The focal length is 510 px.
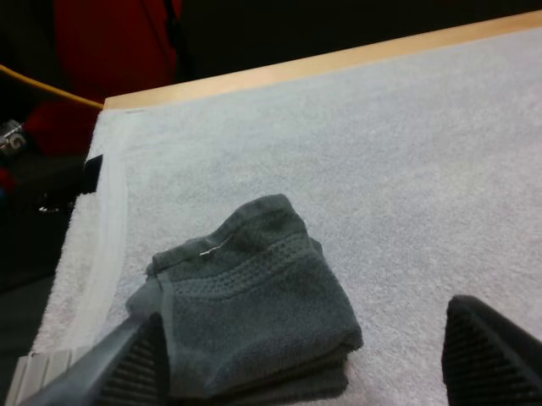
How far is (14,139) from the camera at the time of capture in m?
1.107

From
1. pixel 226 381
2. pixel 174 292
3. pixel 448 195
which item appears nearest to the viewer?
pixel 226 381

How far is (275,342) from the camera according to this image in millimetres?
351

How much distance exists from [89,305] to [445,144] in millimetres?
404

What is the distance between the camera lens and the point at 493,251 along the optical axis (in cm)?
45.5

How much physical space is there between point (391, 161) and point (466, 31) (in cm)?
30.5

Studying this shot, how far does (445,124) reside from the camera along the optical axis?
59.6cm

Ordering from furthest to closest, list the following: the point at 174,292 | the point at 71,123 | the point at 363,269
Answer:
the point at 71,123, the point at 363,269, the point at 174,292

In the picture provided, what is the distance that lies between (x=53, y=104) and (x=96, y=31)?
183 mm

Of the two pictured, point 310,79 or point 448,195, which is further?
point 310,79

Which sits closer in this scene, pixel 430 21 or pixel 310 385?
pixel 310 385

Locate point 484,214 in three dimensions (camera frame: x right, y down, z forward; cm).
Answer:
(19.1, 0.2, 48.7)

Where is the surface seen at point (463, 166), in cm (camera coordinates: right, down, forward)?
(19.0, -4.8, 54.1)

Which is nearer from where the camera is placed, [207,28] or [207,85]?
[207,85]

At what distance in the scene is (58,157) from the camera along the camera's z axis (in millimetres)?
1129

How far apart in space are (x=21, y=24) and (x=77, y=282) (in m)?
0.787

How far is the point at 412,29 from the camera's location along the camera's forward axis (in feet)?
2.848

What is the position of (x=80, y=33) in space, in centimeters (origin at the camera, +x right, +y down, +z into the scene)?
(-43.0, -38.4, 111.3)

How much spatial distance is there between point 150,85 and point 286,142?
733 mm

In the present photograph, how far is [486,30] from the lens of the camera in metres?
0.736

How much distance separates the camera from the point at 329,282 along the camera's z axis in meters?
0.380

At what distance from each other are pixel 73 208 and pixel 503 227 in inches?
18.19

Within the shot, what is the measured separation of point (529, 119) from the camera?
0.576 m
